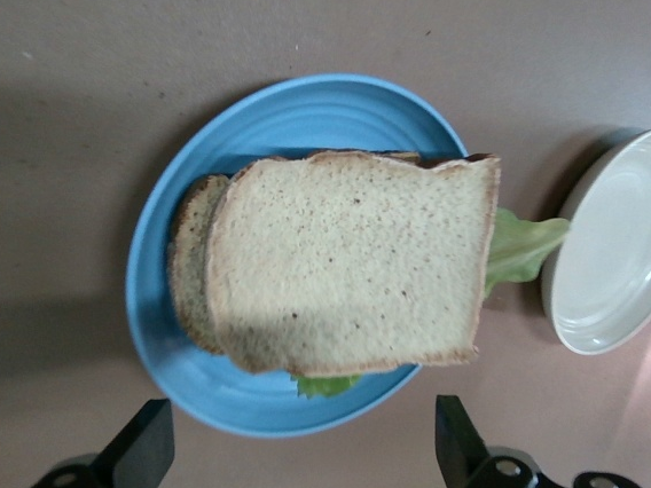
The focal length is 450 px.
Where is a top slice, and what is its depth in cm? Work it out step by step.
Location: (353, 264)
Edge pixels: (205, 260), (486, 269)
Apparent size = sqrt((486 - 205)**2 + (269 - 260)**2) = 281 px
Real size ~ 12.8 cm
Depth = focal length * real size / apparent size = 450 * 12.8 / 281 = 20.5 cm
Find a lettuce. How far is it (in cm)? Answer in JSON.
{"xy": [523, 248], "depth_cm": 29.4}
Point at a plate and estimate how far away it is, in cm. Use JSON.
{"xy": [161, 339], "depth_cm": 21.1}
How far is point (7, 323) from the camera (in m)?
0.193
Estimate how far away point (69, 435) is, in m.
0.222
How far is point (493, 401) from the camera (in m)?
0.391
